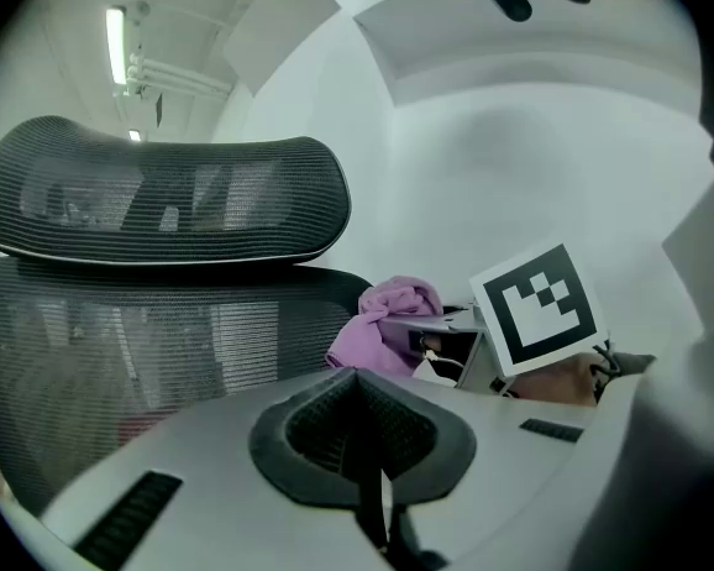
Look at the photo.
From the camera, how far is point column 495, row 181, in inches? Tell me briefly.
Point column 495, row 181 appears at a camera distance of 8.7 inches.

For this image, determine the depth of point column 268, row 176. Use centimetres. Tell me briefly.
Point column 268, row 176 has a depth from the camera of 14.3 centimetres.

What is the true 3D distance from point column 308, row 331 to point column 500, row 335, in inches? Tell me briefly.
Measured in 3D, the distance from point column 308, row 331 to point column 500, row 335 is 6.6 inches.

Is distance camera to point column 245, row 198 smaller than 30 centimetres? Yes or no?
Yes.

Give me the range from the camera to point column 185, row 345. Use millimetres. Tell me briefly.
The z-distance from the camera to point column 185, row 345 is 130 millimetres.

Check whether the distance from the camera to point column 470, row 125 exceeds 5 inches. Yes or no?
Yes.

